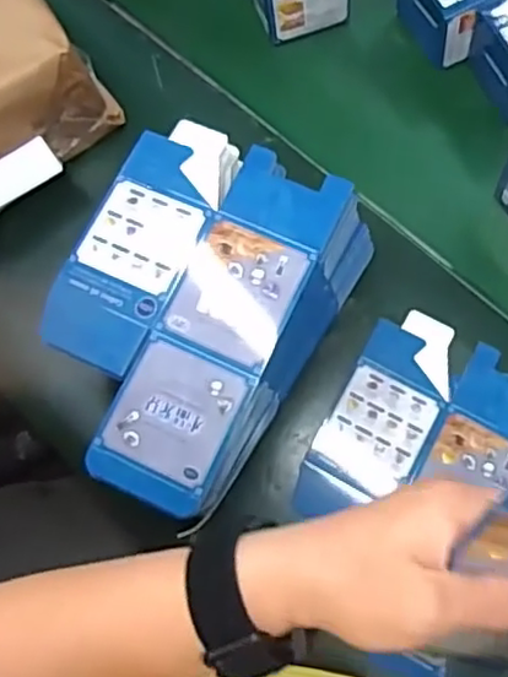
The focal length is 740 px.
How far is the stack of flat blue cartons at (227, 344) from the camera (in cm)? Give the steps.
Opposite edges: (275, 153), (88, 473)
Real size ≈ 27.8 cm
Size in the image = √((275 − 88)² + (473 − 153)²) = 371 px
Distance from the camera = focal length × real size / size in the image = 740 × 27.8 / 371 = 55.5 cm
